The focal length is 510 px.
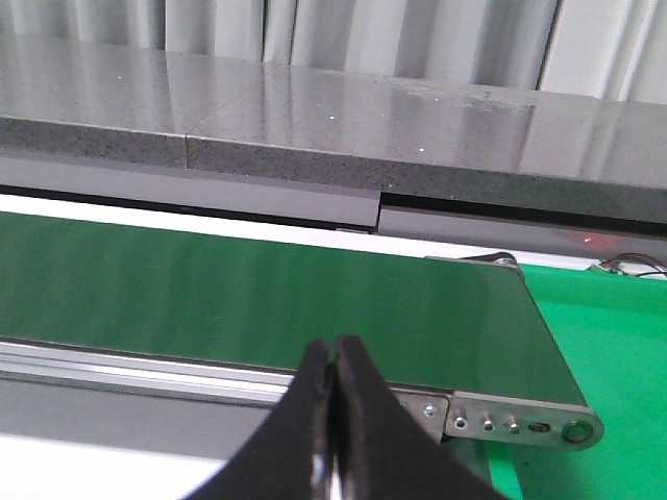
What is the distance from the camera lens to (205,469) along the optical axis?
12.10 inches

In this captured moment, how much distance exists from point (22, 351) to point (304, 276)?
17.8cm

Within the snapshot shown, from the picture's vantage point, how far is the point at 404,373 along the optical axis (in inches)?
11.35

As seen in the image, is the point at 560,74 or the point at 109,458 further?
the point at 560,74

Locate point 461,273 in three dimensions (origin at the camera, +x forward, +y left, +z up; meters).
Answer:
(0.398, -0.101, -0.027)

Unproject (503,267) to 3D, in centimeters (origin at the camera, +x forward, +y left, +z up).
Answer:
(41.2, -13.9, -2.3)

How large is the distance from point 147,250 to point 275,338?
0.464 ft

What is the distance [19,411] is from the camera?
33.1 cm

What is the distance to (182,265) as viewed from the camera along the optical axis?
0.373 m

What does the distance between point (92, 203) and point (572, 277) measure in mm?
541

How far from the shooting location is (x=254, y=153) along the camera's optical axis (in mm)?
570

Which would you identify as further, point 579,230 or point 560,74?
point 560,74

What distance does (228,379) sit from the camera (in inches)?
11.21

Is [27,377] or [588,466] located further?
[588,466]

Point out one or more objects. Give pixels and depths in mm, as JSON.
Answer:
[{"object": "green conveyor belt", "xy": [260, 301], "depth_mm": 340}]

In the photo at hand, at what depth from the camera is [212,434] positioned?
1.082 feet

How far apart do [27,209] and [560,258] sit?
1.996ft

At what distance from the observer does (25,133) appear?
0.579 metres
